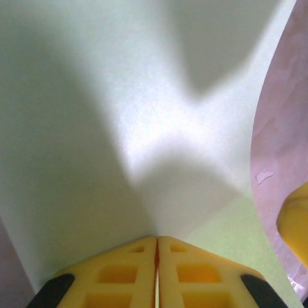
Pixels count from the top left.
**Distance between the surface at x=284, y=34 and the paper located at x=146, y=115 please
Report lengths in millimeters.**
75 millimeters

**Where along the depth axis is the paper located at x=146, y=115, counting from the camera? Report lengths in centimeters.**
About 7.4 centimeters.

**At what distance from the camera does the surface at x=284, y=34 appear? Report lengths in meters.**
About 0.104 meters.

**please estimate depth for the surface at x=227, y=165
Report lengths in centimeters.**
Roughly 10.6 centimeters from the viewpoint.

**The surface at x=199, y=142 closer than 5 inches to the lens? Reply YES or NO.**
YES

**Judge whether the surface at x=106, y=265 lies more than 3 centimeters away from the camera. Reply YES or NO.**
YES

